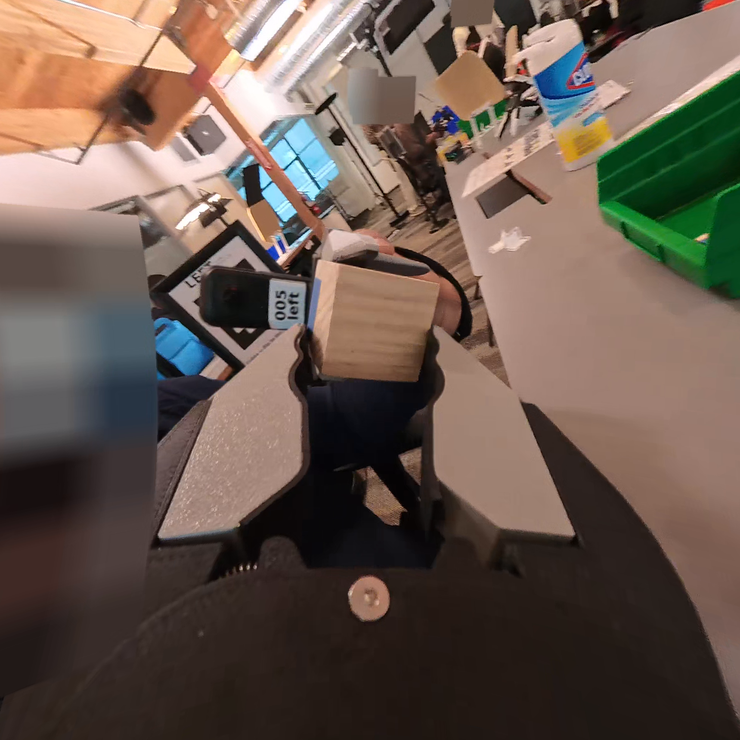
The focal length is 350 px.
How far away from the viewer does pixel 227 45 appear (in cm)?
384.5

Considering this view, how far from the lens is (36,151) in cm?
334.7

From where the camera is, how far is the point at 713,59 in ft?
2.12

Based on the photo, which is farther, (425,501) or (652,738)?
(425,501)

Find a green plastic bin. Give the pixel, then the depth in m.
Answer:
(670, 233), 0.310 m

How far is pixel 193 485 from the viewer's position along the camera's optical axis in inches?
2.76

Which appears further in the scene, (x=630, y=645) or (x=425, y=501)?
(x=425, y=501)

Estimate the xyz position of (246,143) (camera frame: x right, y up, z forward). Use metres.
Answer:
(-1.613, 2.973, 4.443)

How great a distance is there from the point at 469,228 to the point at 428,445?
0.86 metres

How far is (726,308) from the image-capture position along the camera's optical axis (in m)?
0.28

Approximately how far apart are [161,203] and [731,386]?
5.72 m

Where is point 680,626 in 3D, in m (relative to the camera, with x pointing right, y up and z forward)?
(0.045, -0.037, 0.052)

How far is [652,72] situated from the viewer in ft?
2.66

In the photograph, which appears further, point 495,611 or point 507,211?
point 507,211

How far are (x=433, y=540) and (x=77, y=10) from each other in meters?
4.82

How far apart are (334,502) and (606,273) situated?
41.9cm

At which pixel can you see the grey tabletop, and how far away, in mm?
(603, 372), 313 mm

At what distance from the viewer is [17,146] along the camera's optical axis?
317.4cm

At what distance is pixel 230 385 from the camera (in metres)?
0.10
